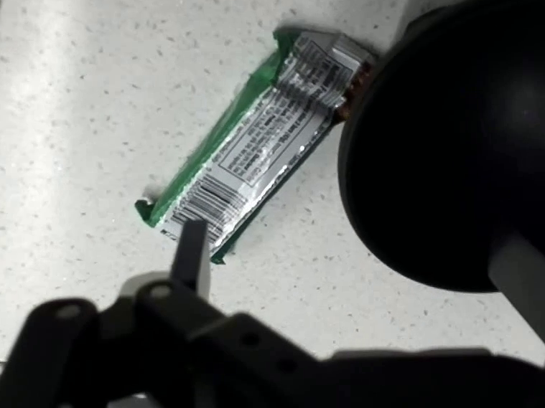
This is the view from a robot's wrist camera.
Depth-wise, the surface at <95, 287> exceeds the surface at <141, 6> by 3.3 inches.
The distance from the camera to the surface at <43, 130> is 9.7 inches.
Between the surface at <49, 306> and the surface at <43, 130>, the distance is 6.5 inches.
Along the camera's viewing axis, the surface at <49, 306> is 4.2 inches out.
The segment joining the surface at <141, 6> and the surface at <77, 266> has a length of 5.9 inches.
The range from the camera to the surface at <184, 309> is 4.2 inches.
